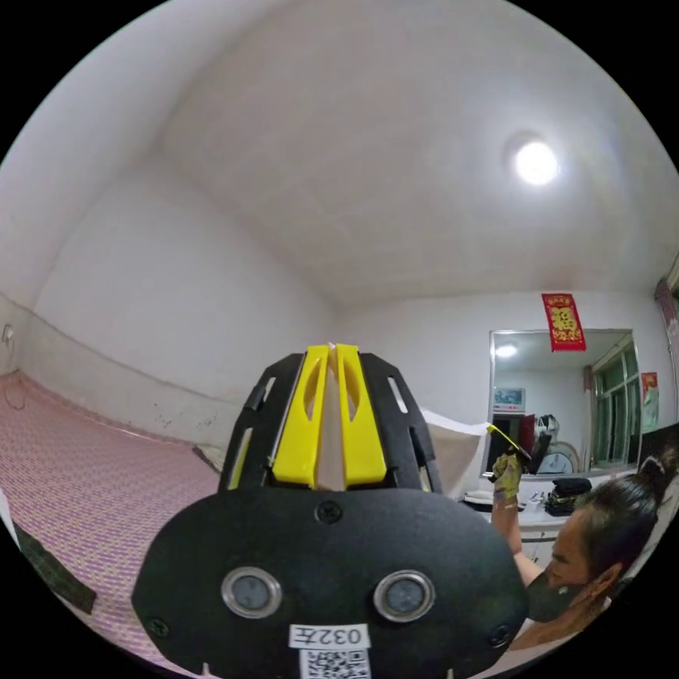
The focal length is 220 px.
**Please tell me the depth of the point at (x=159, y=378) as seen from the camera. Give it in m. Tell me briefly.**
Roughly 1.68 m.

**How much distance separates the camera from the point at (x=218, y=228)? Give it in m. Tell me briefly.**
2.20 m or so.

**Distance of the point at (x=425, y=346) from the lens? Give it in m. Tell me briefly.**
Around 2.63 m.

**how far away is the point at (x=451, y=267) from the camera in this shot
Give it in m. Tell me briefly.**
Around 2.20 m.

